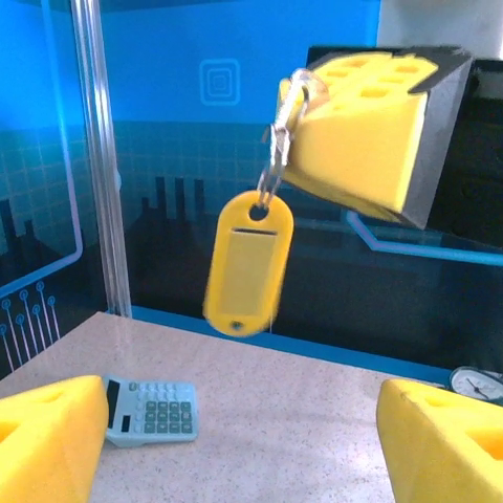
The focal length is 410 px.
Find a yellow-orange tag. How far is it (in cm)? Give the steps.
Position in the image: (252, 246)
Edges: (212, 258), (284, 270)
Apparent span = √((284 - 212)² + (270 - 258)²) = 73 px
Actual span ≈ 2.4 cm
Distance from the camera = focal length · actual span / apparent span = 410 · 2.4 / 73 = 13.5 cm
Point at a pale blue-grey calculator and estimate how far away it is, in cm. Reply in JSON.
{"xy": [149, 411], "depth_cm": 58.9}
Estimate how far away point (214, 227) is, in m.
0.809
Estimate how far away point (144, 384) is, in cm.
64.1
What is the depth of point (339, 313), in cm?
76.9
